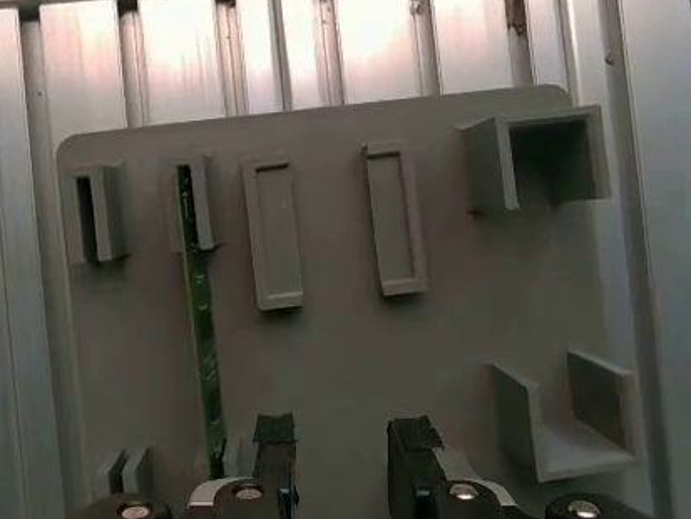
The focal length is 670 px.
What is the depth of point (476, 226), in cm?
26.4
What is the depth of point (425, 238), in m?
0.262
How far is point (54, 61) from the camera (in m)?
0.268
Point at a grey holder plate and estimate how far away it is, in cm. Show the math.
Position in the image: (405, 256)
Edges: (81, 373), (601, 317)
Size in pixels = sqrt((601 - 81)^2 + (373 - 317)^2) = 523 px
Physical size ≈ 20.8 cm
Distance = focal length * physical size / size in pixels = 670 * 20.8 / 523 = 26.6 cm
